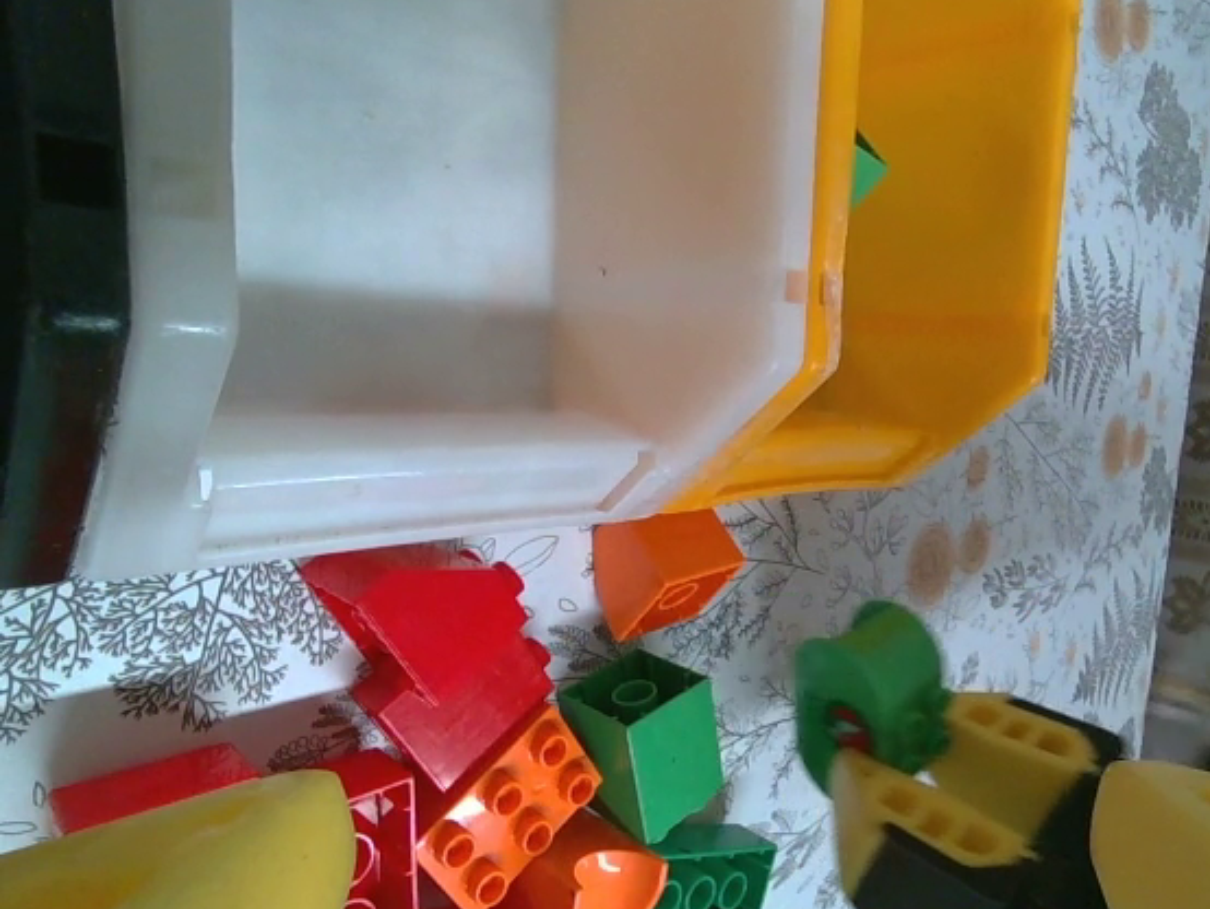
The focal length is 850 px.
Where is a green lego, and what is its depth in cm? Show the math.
Location: (874, 676)
Opposite edges: (796, 711), (945, 673)
Size in the image = √((945 − 796)² + (711 − 673)²) = 154 px
Real size ≈ 5.0 cm
Depth = focal length × real size ÷ size in the image = 850 × 5.0 ÷ 154 = 27.6 cm
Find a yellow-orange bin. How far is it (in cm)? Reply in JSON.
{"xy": [962, 230], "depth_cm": 27.0}
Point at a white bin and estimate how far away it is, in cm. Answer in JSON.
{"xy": [178, 470], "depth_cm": 12.0}
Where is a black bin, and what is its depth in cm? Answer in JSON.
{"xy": [44, 296], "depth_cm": 9.0}
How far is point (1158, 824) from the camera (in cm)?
8.0
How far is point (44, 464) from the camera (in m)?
0.108
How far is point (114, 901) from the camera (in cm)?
6.8
